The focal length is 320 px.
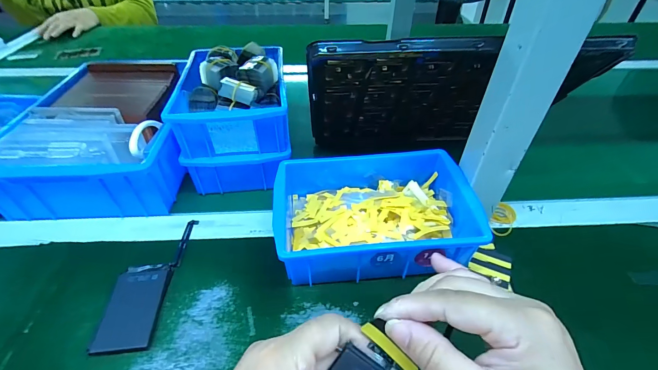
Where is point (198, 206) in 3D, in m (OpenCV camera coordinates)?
(-0.174, 0.029, 0.429)

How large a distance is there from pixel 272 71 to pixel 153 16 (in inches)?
40.06

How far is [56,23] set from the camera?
870mm

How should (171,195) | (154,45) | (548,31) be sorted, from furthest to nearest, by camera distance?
1. (154,45)
2. (171,195)
3. (548,31)

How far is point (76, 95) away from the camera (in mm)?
879

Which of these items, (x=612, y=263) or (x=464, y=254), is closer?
(x=464, y=254)

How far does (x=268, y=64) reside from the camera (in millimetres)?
413

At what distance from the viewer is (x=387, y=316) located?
18.0 cm

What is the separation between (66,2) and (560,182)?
2.166m

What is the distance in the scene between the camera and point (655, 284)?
0.330m

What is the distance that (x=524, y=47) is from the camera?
248 mm

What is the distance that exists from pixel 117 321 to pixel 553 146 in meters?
1.829

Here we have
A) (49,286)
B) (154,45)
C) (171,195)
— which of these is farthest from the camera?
(154,45)

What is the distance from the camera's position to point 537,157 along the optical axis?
1659mm

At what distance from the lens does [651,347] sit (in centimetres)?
28.5

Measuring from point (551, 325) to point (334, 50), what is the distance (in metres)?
0.242

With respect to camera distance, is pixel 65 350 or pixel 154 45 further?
pixel 154 45

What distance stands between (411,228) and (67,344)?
0.336 m

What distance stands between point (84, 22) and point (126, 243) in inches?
35.75

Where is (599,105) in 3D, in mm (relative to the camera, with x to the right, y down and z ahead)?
(1077, -318, 1288)

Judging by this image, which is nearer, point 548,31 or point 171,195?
point 548,31

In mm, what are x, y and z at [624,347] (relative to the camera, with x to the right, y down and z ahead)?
(259, 142, 284)

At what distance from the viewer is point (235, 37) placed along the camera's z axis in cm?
105.0
